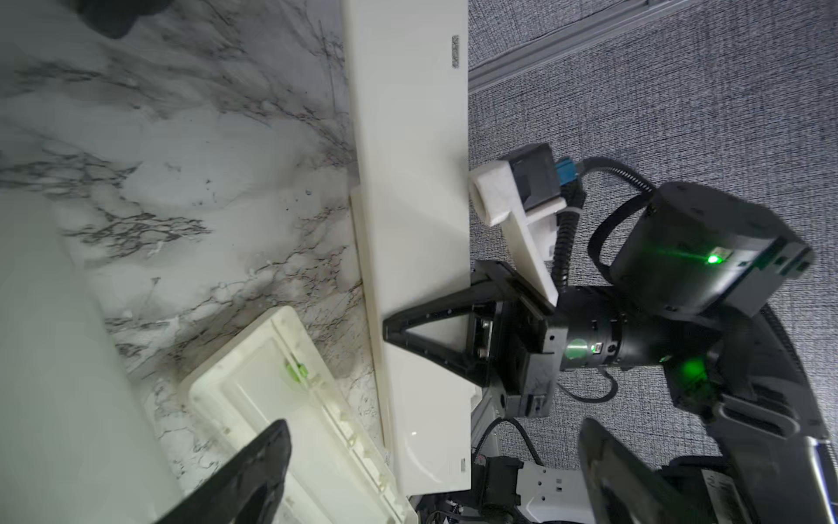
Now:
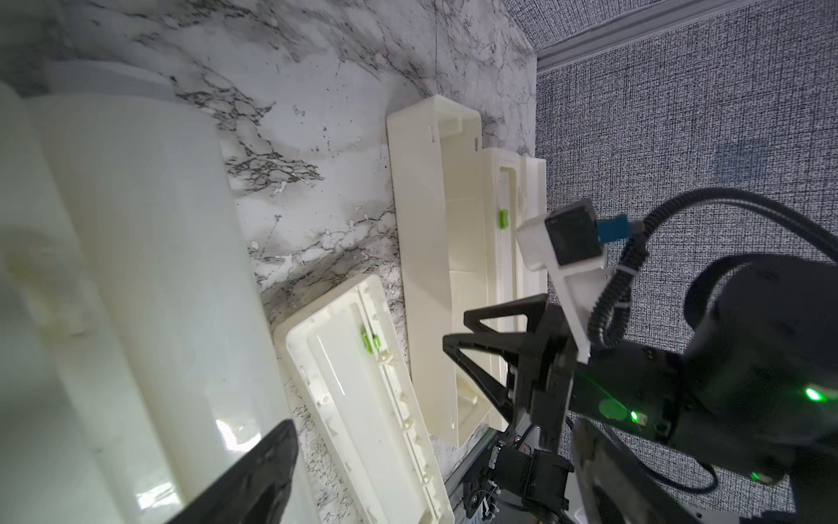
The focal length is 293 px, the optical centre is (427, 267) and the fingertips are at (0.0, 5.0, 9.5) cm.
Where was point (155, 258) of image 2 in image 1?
out of view
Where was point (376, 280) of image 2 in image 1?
[291, 312]
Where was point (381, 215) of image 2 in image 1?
[288, 257]
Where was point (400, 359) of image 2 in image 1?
[333, 384]
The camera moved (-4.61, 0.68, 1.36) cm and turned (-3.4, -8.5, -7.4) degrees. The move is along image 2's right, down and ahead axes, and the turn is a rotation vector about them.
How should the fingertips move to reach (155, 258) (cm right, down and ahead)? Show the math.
In image 1: out of view, so can't triangulate
Estimated depth ~ 12.1 cm
Right of the camera = (x - centre x) * depth / focal length = (155 - 427) * 12.1 / 293 = -11.2 cm
Down from the camera = (y - centre y) * depth / focal length = (258 - 267) * 12.1 / 293 = -0.4 cm
Offset = (right, down, depth) - fingertips = (-11.2, -0.4, 12.1) - (0.0, 5.0, 9.5) = (-11.2, -5.4, 2.6) cm
Between the fingers? no
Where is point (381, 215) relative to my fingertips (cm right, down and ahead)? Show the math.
In image 1: (288, 257)
Lens distortion: small
Without the rotation = (288, 257) rotated by (3.4, 8.5, 7.4) degrees = (341, 226)
Shift in x = 341 - 381 = -40 px
Pixels from centre = 341 - 427 = -86 px
Depth = (focal length * move right - pixels from centre * move ahead) / shift = (293 * (-4.61) - (-86) * 1.36) / (-40) = (-1350.73 - (-116.96)) / (-40) = -1233.77 / (-40) = 30.8 cm
Right of the camera ~ -4.8 cm
Down from the camera ~ -5.1 cm
Offset = (right, down, depth) - fingertips = (-4.8, -5.1, 30.8) - (0.0, 5.0, 9.5) = (-4.8, -10.1, 21.3) cm
Between the fingers? no
